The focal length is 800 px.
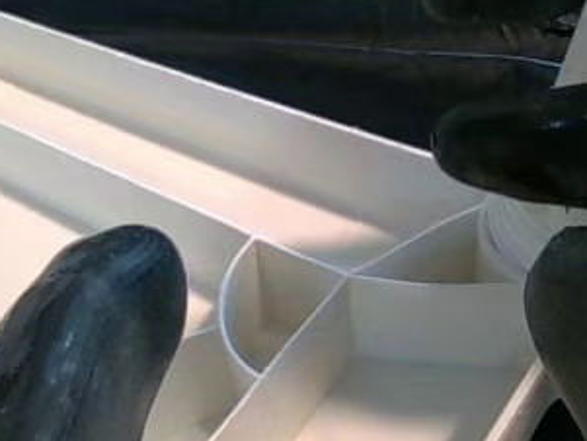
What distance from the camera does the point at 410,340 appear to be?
7.75 inches

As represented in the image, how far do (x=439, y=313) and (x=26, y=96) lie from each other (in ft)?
0.69

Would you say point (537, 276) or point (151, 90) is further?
point (151, 90)

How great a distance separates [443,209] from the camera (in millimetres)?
223

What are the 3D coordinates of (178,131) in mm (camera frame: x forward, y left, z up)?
(277, 40, 31)

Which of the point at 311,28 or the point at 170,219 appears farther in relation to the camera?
the point at 311,28

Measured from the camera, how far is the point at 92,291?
0.255 feet

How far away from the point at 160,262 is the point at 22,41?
24.7cm

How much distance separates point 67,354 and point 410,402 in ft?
0.45

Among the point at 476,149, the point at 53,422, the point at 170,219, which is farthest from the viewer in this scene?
the point at 170,219

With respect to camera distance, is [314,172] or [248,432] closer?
[248,432]

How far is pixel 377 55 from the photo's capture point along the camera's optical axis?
29.8cm

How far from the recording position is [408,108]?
10.80 inches

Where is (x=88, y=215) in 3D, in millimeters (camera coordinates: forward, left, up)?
(250, 65, 2)

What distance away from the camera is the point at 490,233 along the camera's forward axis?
0.19m

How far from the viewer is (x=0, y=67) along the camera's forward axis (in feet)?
1.08

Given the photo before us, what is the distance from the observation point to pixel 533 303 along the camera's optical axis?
4.09 inches

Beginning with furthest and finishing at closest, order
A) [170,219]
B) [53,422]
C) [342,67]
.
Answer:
[342,67] > [170,219] > [53,422]

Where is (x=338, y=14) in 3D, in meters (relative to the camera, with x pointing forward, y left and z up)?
(0.323, -0.018, 0.085)

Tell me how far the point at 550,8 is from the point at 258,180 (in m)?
0.11

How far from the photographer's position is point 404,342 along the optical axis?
0.648 feet

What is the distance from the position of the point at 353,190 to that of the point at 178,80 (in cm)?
7.4
